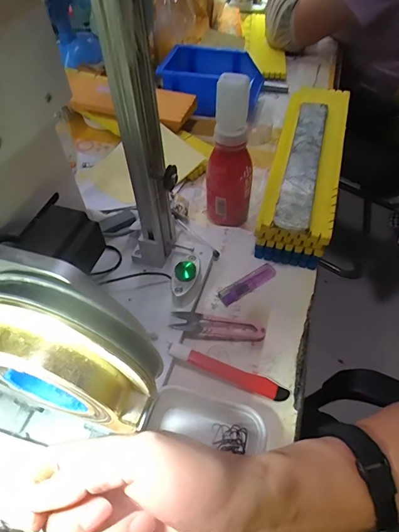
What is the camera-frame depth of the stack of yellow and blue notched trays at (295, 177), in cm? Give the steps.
Edge pixels: (323, 89), (286, 264)
True size across the view ≈ 26.0 cm
Apparent size = √((323 − 286)² + (264 − 89)²) = 179 px
Focal length ≈ 360 px
Depth = focal length × true size ÷ apparent size = 360 × 26.0 ÷ 179 = 52.3 cm
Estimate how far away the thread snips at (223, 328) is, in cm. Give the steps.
Edge pixels: (169, 325), (265, 335)
True size across the view ≈ 10.6 cm
Apparent size = √((265 − 169)² + (335 − 325)²) = 97 px
Depth = focal length × true size ÷ apparent size = 360 × 10.6 ÷ 97 = 39.3 cm
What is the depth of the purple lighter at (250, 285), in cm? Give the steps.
Edge pixels: (220, 300), (274, 268)
True size across the view ≈ 7.5 cm
Apparent size = √((274 − 220)² + (300 − 268)²) = 63 px
Depth = focal length × true size ÷ apparent size = 360 × 7.5 ÷ 63 = 42.9 cm
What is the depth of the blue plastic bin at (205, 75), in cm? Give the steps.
Edge pixels: (156, 75), (262, 86)
True size across the view ≈ 19.7 cm
Apparent size = √((262 − 156)² + (86 − 75)²) = 107 px
Depth = focal length × true size ÷ apparent size = 360 × 19.7 ÷ 107 = 66.3 cm
